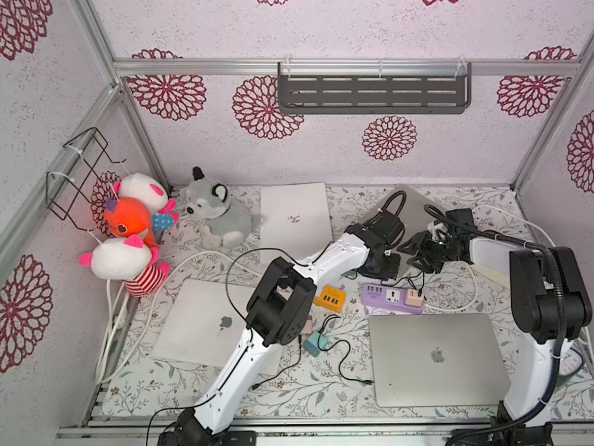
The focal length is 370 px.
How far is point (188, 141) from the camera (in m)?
1.134
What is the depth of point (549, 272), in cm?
60.7
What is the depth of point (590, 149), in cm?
95.4
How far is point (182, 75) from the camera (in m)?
0.975
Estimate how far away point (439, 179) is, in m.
1.274
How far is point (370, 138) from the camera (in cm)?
115.1
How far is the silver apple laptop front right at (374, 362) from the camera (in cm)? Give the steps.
Edge pixels: (368, 315), (379, 408)
Actual span: about 21.6 cm
Apparent span = sqrt((379 - 368)^2 + (408 - 315)^2) = 94 px
Depth = focal length * actual span / apparent span = 370 * 21.6 / 94 = 85.0 cm
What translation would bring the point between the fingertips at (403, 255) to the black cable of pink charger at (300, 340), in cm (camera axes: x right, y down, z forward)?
-27.6, 19.3, -13.7
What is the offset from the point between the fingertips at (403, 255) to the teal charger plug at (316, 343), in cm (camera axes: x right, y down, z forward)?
-23.5, 19.2, -16.5
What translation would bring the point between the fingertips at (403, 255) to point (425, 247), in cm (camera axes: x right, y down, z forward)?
3.5, -2.7, -9.7
